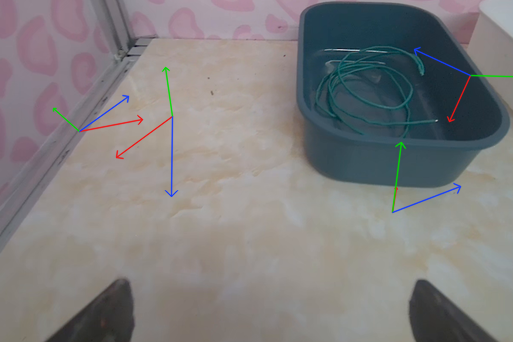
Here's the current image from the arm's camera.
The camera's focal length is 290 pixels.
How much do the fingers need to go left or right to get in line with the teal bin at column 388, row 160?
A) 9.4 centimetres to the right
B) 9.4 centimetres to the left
A) 9.4 centimetres to the right
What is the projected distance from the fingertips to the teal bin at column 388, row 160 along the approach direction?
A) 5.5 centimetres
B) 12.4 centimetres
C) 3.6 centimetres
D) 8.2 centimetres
B) 12.4 centimetres
